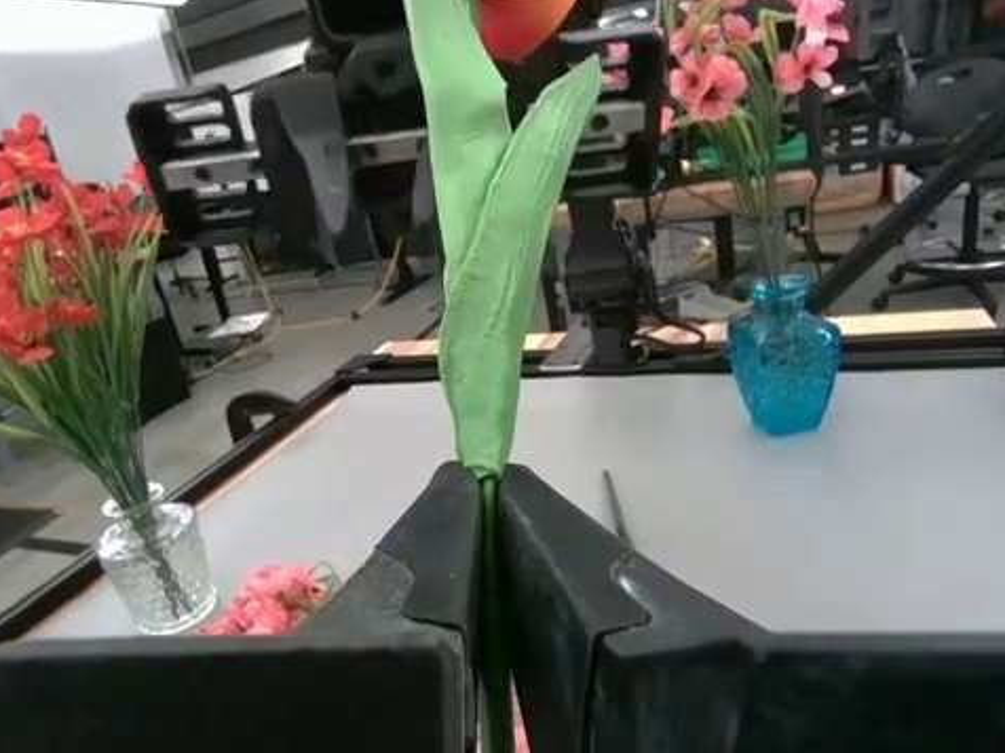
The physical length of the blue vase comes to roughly 0.12 m.
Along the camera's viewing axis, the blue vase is 0.55 m out.
